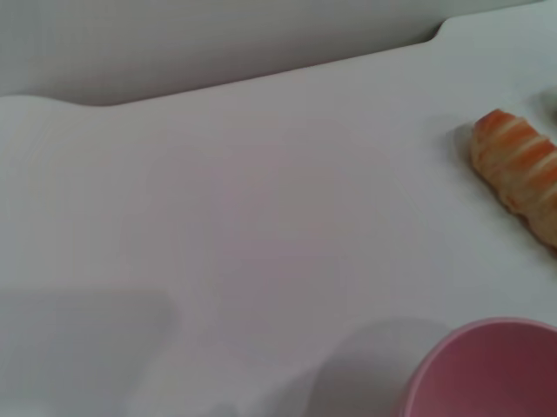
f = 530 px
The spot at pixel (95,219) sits 30.1 centimetres from the camera.
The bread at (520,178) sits 37.5 centimetres from the camera.
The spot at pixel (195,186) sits 33.3 centimetres from the camera.
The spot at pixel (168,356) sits 27.0 centimetres from the camera.
